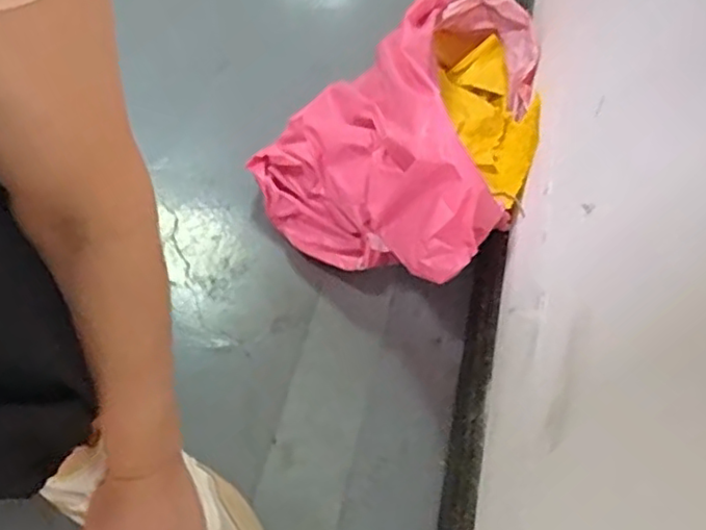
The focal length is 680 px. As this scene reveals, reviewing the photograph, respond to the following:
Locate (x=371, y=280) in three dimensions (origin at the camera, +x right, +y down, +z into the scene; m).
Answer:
(0.020, 0.017, 0.743)

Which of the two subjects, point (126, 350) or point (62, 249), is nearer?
point (62, 249)

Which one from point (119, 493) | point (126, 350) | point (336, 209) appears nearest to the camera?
point (126, 350)

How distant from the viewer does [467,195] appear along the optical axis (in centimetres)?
55.9

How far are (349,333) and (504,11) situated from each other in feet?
1.408

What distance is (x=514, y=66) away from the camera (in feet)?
2.678

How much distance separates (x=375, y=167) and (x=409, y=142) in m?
0.092

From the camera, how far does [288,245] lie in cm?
75.8

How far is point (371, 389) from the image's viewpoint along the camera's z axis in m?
0.659

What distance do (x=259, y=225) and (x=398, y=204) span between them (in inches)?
8.10

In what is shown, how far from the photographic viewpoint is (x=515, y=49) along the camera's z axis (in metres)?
0.820

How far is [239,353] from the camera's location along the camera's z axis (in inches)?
26.27

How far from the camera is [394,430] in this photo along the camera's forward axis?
630 millimetres

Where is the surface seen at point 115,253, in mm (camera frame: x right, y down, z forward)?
(-115, -6, 325)

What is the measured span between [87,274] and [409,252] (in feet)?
1.071

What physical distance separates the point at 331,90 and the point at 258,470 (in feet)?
1.472

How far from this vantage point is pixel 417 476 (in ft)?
1.965

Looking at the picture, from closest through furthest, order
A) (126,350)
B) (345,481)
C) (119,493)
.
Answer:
(126,350)
(119,493)
(345,481)

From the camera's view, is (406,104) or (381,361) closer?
(406,104)

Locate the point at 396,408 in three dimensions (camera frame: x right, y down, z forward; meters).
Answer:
(0.041, 0.136, 0.648)

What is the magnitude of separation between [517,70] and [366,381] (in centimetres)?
41.0

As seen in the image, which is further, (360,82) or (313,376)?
(360,82)

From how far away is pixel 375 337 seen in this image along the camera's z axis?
699mm
